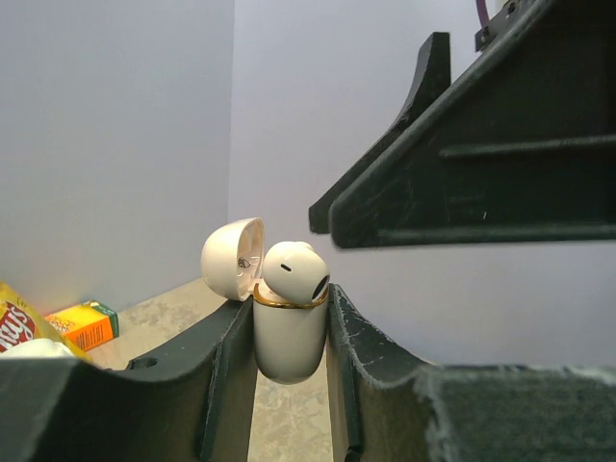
1. Tell me how wide the earbud near x=295, y=273 is.
(1) 1.2 inches
(2) 0.8 inches
(2)
2. Depth estimate for the crisp bag near x=22, y=324, please.
(1) 17.9 inches
(2) 10.3 inches
(3) 31.2 inches
(1)
3. If you stretched a string from the earbud near x=295, y=273 straight to the charging case near x=290, y=331, how long would it be?
(1) 1.3 inches
(2) 0.7 inches
(2)
